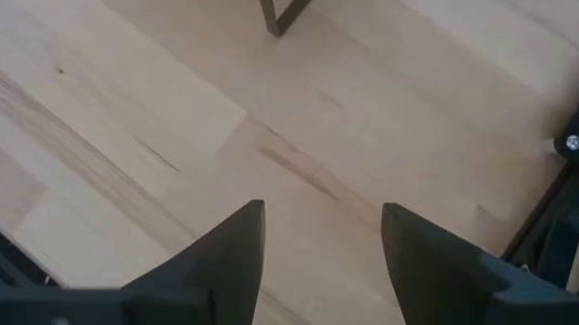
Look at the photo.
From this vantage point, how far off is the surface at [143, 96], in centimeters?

28 cm

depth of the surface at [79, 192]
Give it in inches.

11 in

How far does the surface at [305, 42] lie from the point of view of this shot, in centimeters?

27 cm

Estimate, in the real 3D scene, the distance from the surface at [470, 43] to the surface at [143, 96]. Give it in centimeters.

25 cm

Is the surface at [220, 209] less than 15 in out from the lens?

Yes

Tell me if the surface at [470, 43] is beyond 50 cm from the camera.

No

